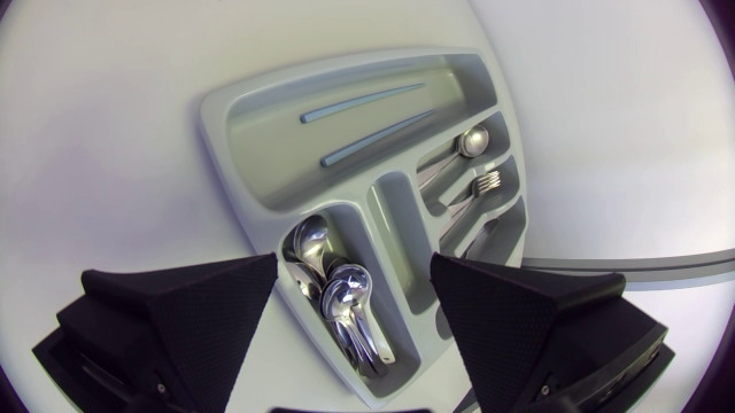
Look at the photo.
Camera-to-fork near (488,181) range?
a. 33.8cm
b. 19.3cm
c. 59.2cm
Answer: a
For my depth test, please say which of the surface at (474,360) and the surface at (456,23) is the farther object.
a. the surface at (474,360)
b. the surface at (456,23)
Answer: b
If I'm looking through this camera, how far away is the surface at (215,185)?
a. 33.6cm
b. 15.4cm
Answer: b
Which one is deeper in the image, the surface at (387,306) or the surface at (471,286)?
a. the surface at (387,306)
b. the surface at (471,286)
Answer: a
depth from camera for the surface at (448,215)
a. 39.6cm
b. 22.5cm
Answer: b
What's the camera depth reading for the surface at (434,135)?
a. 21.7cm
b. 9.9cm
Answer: a
